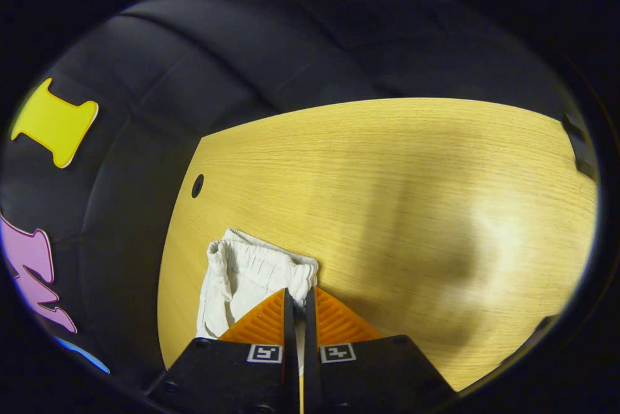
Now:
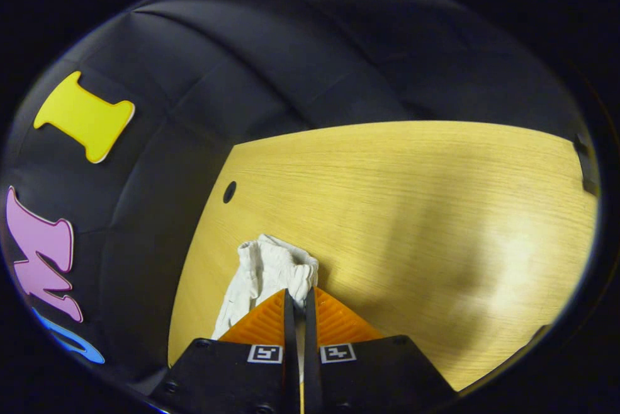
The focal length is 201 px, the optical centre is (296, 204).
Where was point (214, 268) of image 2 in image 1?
[188, 266]
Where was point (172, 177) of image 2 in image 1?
[140, 175]
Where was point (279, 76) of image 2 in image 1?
[245, 65]
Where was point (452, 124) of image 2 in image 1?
[427, 100]
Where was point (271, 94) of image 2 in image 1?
[238, 83]
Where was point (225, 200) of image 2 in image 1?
[194, 195]
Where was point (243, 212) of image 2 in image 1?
[211, 206]
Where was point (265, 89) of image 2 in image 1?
[231, 79]
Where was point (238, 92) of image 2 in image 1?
[204, 84]
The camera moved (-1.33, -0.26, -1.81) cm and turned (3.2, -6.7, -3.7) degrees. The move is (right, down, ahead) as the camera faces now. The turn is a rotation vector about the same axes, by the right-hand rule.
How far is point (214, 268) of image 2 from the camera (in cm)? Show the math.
Same point in image 1: (188, 266)
Lens distortion: too large to triangulate
Estimated depth ≈ 37.9 cm
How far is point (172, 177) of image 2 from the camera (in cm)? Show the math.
Same point in image 1: (140, 175)
Lens distortion: too large to triangulate
Estimated depth ≈ 50.9 cm
